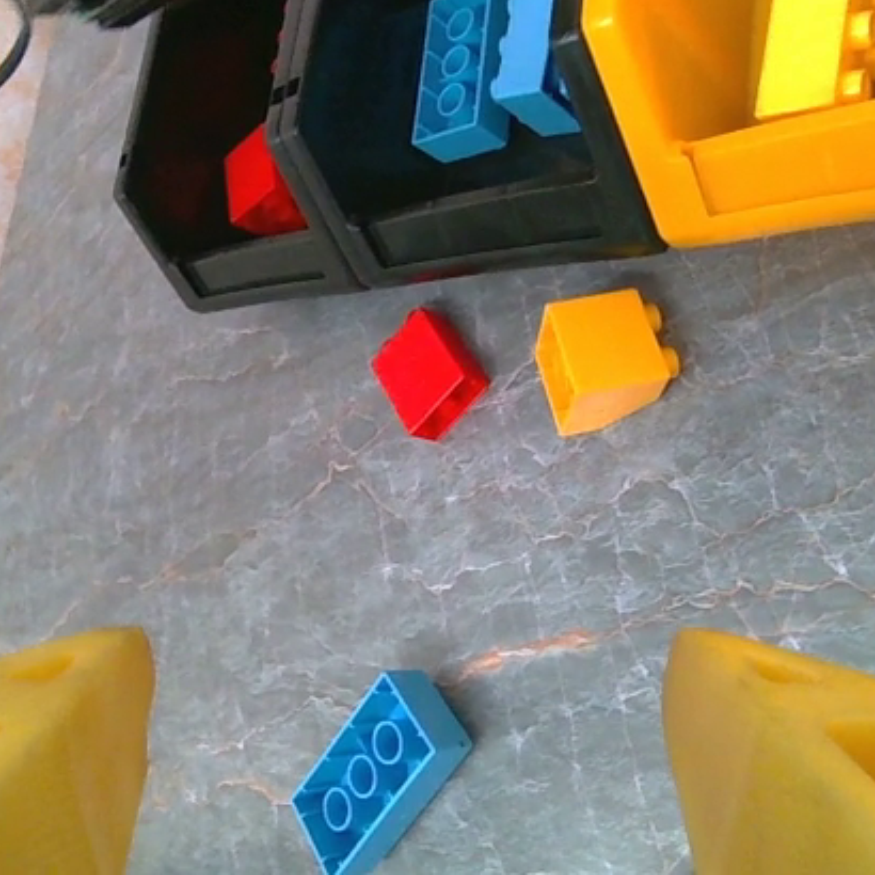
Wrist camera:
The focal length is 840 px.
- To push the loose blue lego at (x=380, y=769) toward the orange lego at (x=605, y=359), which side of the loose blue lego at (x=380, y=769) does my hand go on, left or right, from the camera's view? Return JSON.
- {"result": "left"}
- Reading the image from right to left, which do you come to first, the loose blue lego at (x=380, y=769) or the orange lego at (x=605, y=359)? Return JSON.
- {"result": "the orange lego"}
